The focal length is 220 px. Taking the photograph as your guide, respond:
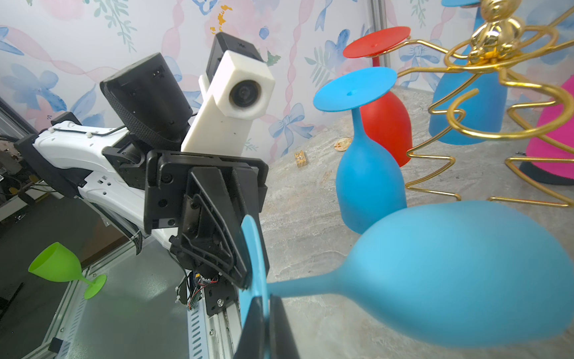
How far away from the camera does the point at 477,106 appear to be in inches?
12.26

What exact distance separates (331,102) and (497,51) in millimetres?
133

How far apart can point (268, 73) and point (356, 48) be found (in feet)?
0.68

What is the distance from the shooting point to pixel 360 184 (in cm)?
25.6

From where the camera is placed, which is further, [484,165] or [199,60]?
[199,60]

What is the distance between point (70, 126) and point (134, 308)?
0.43 meters

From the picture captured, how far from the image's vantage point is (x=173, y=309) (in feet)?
1.59

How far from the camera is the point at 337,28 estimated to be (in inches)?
28.35

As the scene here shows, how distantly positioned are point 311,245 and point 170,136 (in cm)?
36.1

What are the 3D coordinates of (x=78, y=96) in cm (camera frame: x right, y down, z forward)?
(-51.1, -19.2, 50.2)

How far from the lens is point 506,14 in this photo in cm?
18.9

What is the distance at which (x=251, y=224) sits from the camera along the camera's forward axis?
118 millimetres

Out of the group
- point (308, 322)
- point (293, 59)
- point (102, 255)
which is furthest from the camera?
point (102, 255)

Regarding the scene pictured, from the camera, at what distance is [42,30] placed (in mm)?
429

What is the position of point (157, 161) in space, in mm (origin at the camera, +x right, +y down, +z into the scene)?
(-93, -12, 151)

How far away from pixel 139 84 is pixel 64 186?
0.34m

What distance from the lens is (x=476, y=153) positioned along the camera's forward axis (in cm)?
50.3

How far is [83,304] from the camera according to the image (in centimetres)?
59.7

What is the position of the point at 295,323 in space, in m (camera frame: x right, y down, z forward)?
(0.013, 0.233, 0.384)

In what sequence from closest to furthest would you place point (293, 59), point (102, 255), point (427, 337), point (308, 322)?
point (427, 337)
point (308, 322)
point (293, 59)
point (102, 255)

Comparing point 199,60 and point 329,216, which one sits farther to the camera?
point 199,60

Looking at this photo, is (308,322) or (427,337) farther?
(308,322)

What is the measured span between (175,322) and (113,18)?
645 millimetres
